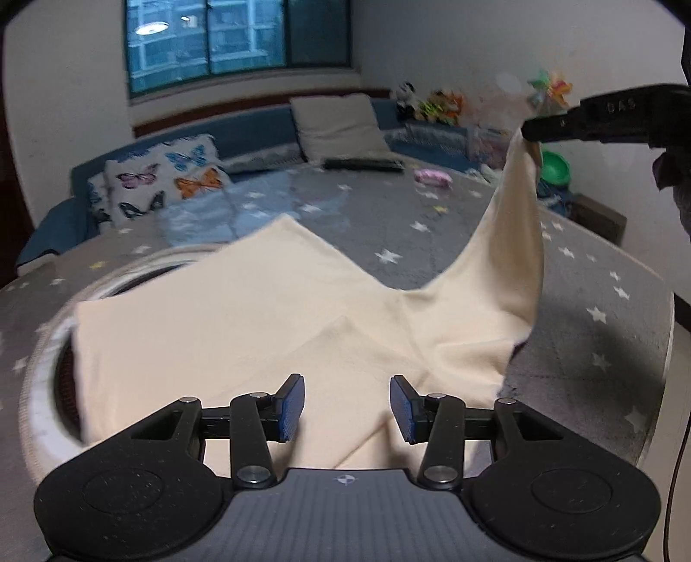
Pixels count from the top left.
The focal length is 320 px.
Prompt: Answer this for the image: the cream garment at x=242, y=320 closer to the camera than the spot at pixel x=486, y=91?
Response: Yes.

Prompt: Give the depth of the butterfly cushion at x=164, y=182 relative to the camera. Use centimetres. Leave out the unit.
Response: 120.9

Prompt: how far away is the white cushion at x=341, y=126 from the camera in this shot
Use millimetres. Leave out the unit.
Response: 1799

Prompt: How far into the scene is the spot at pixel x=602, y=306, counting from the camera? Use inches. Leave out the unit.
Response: 10.3

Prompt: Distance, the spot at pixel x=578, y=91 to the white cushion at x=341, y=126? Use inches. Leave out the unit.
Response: 57.8

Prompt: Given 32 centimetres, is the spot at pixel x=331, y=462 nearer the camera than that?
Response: Yes.

